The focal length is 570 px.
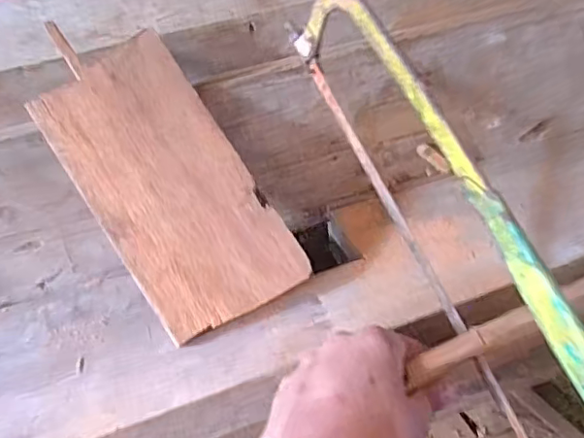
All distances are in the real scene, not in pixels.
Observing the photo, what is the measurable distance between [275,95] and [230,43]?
0.07 metres

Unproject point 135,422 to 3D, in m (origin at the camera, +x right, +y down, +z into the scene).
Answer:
(-0.096, 0.124, 0.344)

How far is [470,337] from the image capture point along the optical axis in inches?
12.91

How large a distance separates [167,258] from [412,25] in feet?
1.02

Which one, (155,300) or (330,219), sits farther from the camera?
(330,219)

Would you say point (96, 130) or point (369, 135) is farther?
point (369, 135)

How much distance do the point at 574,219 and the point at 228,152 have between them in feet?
0.91

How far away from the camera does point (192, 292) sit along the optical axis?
38.7cm

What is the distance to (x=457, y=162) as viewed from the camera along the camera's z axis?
0.996 ft

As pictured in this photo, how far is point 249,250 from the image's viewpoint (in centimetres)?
40.2

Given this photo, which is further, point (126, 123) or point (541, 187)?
point (541, 187)

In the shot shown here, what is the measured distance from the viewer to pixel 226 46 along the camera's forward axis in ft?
1.57

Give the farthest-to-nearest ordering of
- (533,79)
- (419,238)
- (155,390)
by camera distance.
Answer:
(533,79)
(419,238)
(155,390)

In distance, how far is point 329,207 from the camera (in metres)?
0.49

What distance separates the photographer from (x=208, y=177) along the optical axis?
40.9 cm

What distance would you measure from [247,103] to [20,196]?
18.5cm

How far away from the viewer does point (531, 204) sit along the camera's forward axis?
46.6 centimetres

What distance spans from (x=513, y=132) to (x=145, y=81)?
1.110 feet

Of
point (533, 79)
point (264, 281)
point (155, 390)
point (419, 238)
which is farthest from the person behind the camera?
point (533, 79)

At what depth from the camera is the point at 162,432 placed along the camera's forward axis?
358 mm

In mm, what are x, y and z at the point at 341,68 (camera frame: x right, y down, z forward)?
(41, -124, 468)

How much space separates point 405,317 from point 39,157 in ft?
0.94

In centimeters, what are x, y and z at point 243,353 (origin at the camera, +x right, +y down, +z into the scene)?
(-3.2, 8.9, 37.6)
